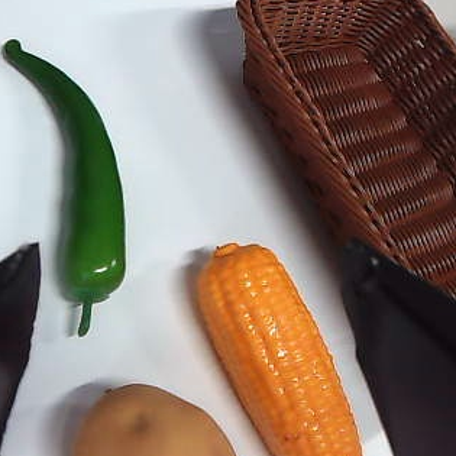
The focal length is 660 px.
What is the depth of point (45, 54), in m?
0.418
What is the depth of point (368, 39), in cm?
54.7
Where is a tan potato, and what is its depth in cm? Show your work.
Location: (154, 436)
Endpoints: (77, 430), (222, 430)
Span in the image = 222 - 77 = 145 px
Actual span ≈ 6.2 cm
Depth = focal length * actual span / span in the image = 660 * 6.2 / 145 = 28.2 cm
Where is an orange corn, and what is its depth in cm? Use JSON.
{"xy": [281, 364], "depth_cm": 31.9}
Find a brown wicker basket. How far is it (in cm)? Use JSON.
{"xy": [413, 146], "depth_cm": 51.2}
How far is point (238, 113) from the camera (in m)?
0.469
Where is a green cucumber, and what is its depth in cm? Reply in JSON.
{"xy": [96, 190], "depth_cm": 34.9}
